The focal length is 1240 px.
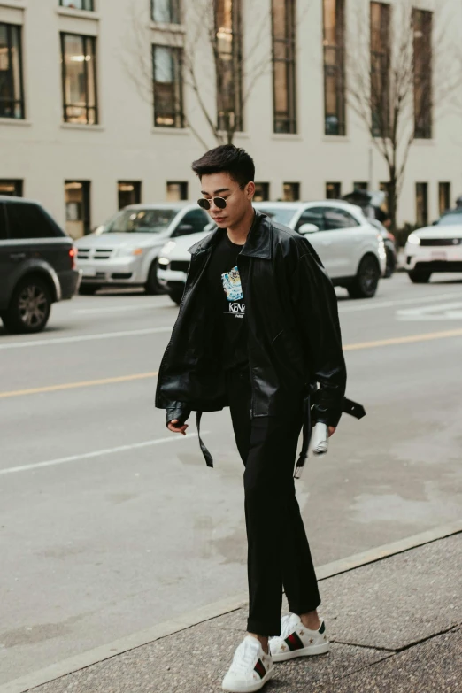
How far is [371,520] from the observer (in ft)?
21.4

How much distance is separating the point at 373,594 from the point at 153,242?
60.2 feet

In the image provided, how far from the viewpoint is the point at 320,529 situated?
6.38m

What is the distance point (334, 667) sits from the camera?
4.03 metres

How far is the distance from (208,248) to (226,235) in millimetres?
75

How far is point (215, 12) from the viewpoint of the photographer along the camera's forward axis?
33688mm

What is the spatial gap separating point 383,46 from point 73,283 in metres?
26.0

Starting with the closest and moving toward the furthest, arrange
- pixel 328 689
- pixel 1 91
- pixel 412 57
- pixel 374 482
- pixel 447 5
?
1. pixel 328 689
2. pixel 374 482
3. pixel 1 91
4. pixel 412 57
5. pixel 447 5

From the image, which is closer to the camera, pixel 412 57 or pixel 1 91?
pixel 1 91

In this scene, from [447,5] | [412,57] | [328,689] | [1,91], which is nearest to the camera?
[328,689]

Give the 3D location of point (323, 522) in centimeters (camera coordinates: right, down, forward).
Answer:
(49, 92, 652)

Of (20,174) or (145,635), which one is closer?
(145,635)

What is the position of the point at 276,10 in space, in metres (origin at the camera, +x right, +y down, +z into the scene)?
(1.43, -10.55, 38.97)

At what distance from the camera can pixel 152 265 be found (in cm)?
2312

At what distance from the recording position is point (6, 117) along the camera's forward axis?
30.9 m

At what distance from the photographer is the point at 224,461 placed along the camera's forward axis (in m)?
8.02

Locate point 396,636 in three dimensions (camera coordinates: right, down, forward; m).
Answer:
(0.57, 1.00, 4.28)

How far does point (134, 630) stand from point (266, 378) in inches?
56.0

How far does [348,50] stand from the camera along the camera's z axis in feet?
134

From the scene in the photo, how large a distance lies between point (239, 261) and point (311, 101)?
37858 mm

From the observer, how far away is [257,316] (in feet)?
13.2

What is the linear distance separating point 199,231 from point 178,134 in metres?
13.1
